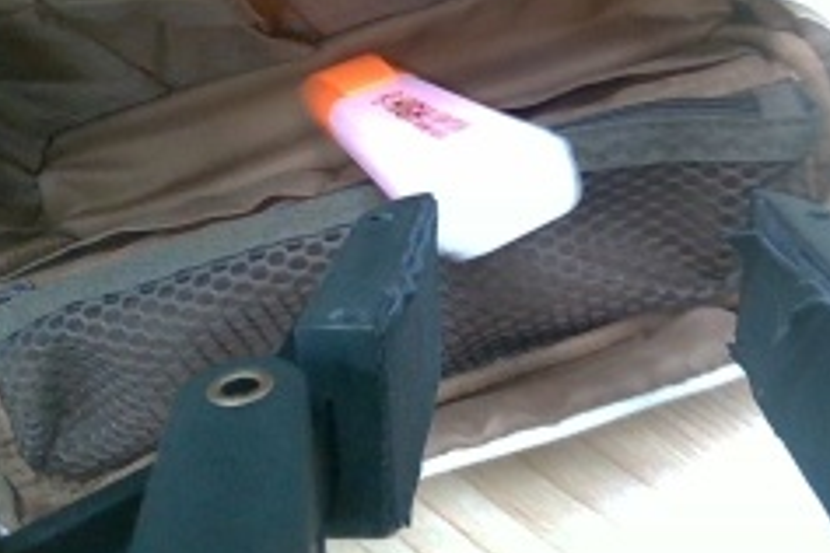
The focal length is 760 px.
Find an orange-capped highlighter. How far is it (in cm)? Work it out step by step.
Pixel: (432, 145)
Endpoints: (387, 194), (481, 105)
Apparent size = sqrt((481 - 387)^2 + (194 - 105)^2) = 129 px
True size ≈ 2.4 cm
Depth = focal length * true size / apparent size = 760 * 2.4 / 129 = 14.1 cm
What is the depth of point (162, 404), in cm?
16.2
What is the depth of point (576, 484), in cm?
16.1
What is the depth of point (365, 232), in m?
0.094
